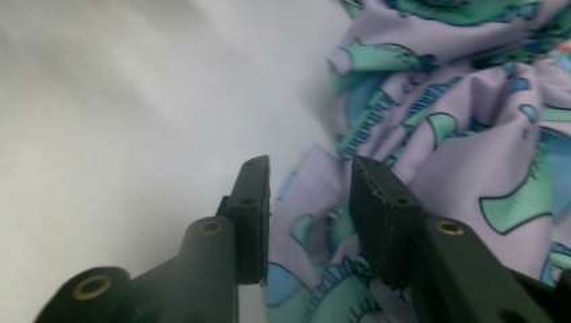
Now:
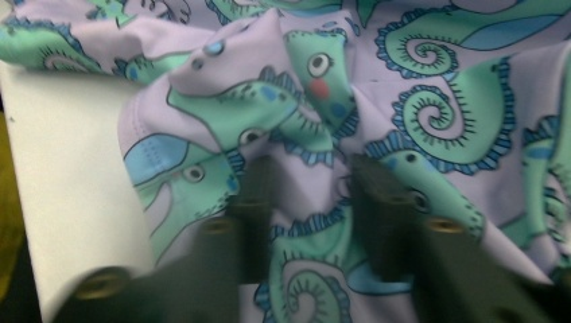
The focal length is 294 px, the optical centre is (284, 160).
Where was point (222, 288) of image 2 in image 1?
on the gripper
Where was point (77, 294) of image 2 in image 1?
on the gripper
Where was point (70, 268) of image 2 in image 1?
out of view
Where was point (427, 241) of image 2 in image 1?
on the gripper
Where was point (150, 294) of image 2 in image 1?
on the gripper
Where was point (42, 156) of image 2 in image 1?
out of view
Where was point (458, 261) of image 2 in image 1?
on the gripper
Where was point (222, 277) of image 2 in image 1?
on the gripper
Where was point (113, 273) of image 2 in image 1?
on the gripper
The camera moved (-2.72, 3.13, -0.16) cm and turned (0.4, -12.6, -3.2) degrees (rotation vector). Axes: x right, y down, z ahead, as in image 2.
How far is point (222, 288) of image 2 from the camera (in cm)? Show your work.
Same point in image 1: it moves with the camera, so can't triangulate
Depth ~ 5.2 cm
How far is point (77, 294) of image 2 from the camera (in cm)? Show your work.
Same point in image 1: it moves with the camera, so can't triangulate
Depth ~ 5.4 cm
